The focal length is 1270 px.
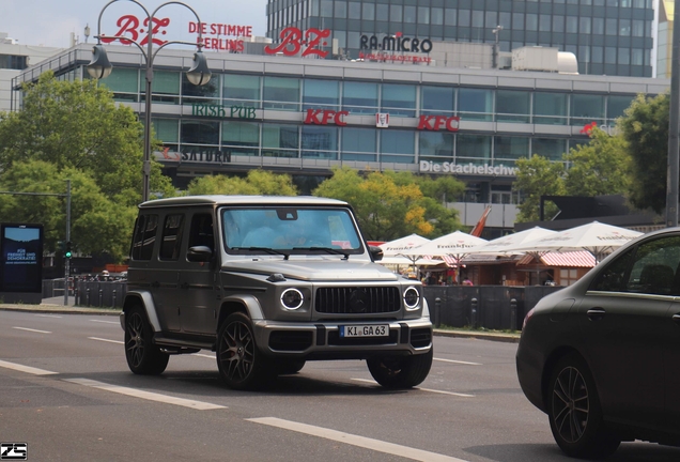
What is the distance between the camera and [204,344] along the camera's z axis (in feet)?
43.2

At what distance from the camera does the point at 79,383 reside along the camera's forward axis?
13078 millimetres

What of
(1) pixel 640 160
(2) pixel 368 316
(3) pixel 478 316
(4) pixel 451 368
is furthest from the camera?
(1) pixel 640 160

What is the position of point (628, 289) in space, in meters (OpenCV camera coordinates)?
(1.83, 0.37, 8.05)

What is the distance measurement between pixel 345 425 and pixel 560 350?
205cm

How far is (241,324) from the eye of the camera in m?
12.5

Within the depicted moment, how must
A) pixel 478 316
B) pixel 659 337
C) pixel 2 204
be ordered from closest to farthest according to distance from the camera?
pixel 659 337
pixel 478 316
pixel 2 204

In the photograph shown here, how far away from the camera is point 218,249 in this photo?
43.3 ft

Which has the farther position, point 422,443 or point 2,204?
point 2,204

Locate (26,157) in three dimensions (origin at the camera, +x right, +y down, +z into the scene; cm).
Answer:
(-1927, -450, 7788)

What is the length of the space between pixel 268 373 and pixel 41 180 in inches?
2469

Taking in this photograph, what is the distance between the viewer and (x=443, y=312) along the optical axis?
32969 mm

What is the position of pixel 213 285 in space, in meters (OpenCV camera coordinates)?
(-1.31, 0.56, 13.11)

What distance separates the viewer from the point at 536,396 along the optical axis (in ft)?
28.6

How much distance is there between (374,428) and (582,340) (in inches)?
80.5

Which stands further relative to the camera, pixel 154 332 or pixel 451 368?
pixel 451 368

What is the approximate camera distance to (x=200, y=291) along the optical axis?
1335 cm

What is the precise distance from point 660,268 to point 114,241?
66.3m

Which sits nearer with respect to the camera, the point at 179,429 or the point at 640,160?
the point at 179,429

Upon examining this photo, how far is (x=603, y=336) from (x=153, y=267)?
7.48 m

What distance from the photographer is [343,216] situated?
13844 millimetres

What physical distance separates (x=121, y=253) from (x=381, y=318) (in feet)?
205

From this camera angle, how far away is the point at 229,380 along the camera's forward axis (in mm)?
12594
